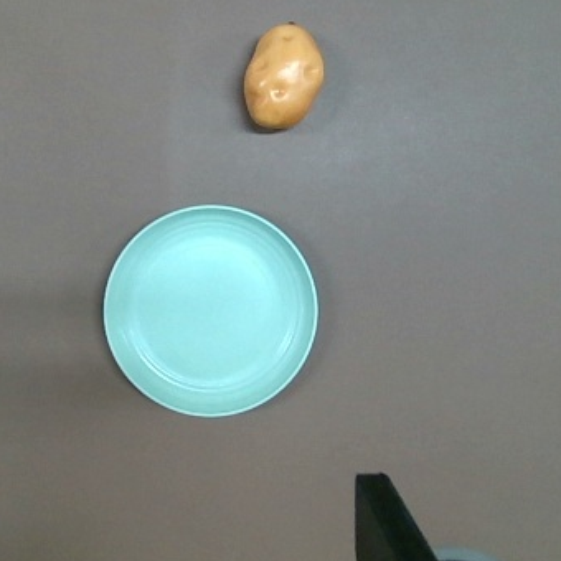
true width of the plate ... 7.8 inches
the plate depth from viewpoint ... 23.8 inches
